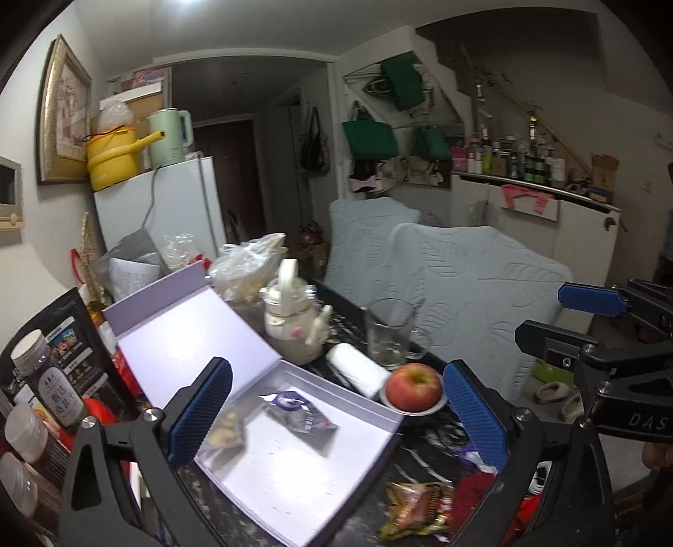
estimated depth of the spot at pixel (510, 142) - 1235 mm
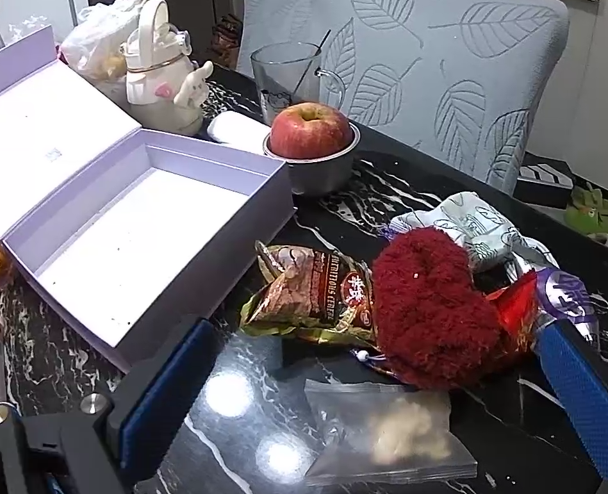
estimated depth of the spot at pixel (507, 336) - 218 mm
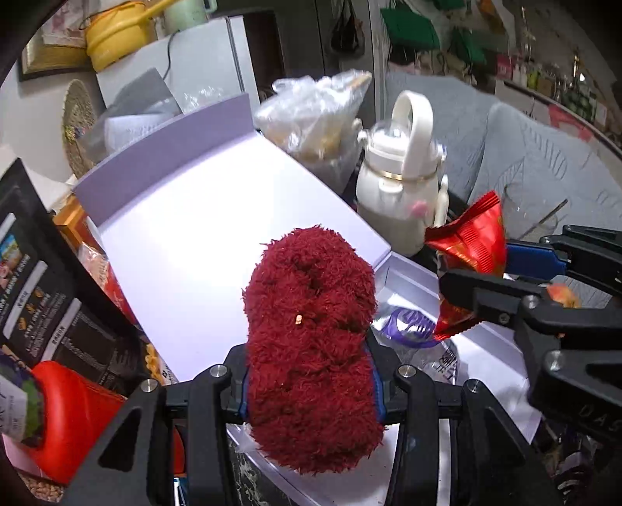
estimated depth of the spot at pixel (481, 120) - 427 mm
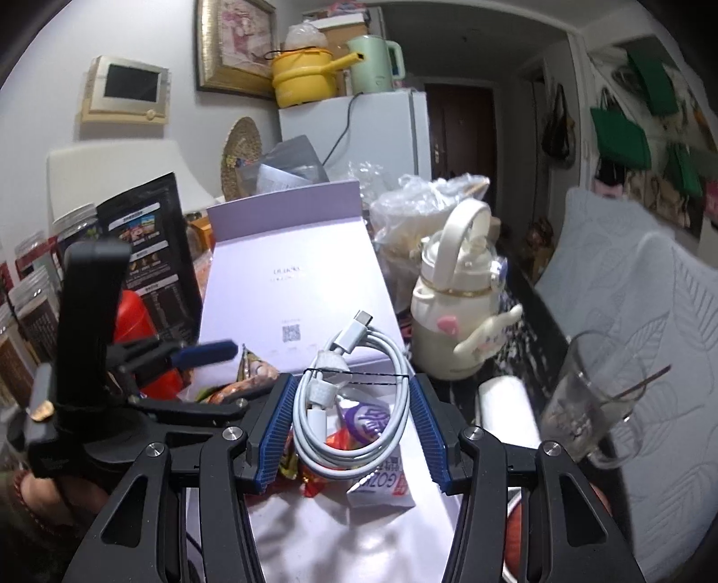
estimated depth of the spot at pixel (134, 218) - 271 mm
